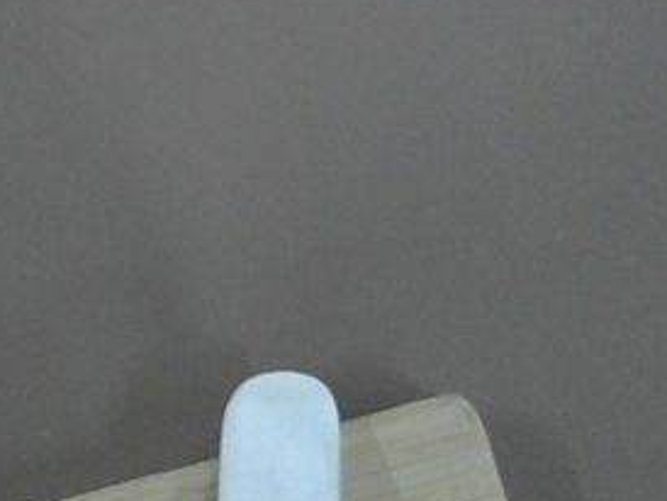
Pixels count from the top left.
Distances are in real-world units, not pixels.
The distance from pixel [195, 40] to pixel [91, 380] is 0.06 m.
Measured from the camera, pixel [91, 380] is 0.19 m away.
In this image, the depth of pixel [195, 40] is roughly 0.20 m.
Pixel [497, 127] and pixel [424, 453] are 0.06 m apart.
Pixel [354, 397] is at a depth of 0.19 m.
Pixel [354, 397] and pixel [344, 103] are 0.05 m apart.
